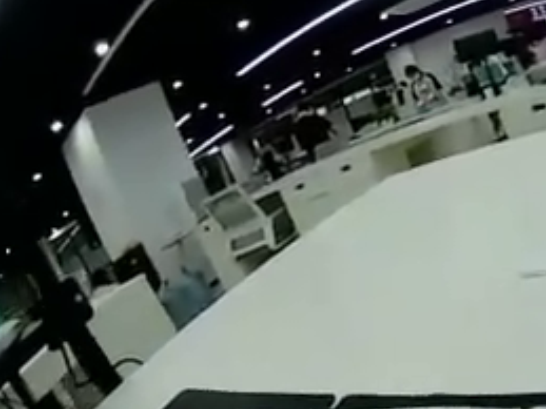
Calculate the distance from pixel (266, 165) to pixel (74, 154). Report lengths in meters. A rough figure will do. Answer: 2.4 meters
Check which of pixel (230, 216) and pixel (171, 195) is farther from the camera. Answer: pixel (171, 195)
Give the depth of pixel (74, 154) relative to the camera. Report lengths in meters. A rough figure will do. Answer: 5.0 meters
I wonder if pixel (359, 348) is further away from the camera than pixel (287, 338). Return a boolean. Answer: false
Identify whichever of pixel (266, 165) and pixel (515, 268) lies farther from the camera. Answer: pixel (266, 165)
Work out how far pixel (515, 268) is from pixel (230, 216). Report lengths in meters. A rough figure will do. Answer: 3.1 meters
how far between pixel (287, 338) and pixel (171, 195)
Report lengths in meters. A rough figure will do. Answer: 4.7 meters
